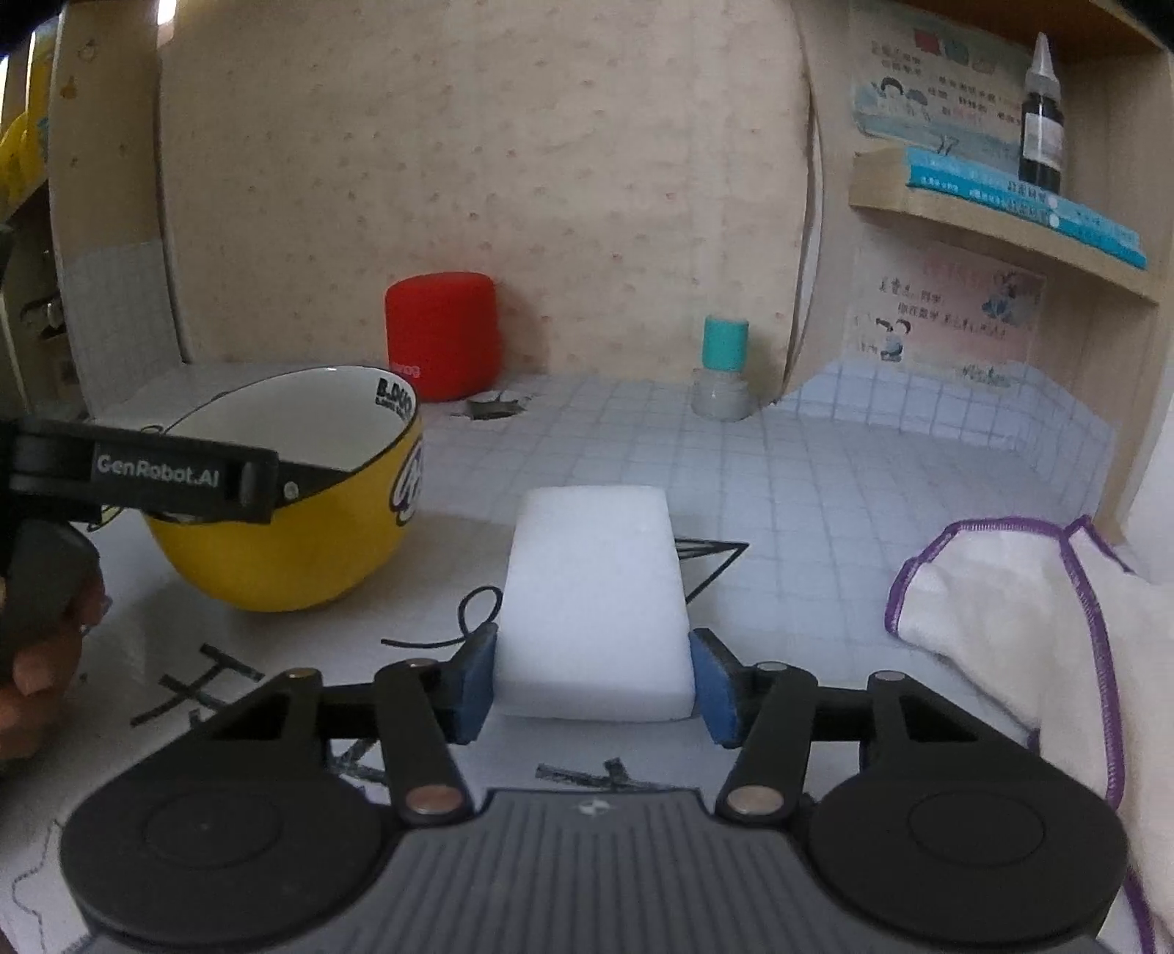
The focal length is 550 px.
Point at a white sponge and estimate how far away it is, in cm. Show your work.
Location: (593, 624)
Edge pixels: (502, 603), (684, 603)
Span in pixels = 684 - 502 = 182 px
Physical span: about 4.7 cm
Depth = focal length * physical span / span in pixels = 550 * 4.7 / 182 = 14.2 cm
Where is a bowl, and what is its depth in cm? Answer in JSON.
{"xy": [352, 419], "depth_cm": 21.0}
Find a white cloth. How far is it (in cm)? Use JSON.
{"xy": [1033, 607], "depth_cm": 16.3}
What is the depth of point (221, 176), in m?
0.336
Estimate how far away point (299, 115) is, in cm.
29.7
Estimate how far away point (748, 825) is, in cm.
5.2
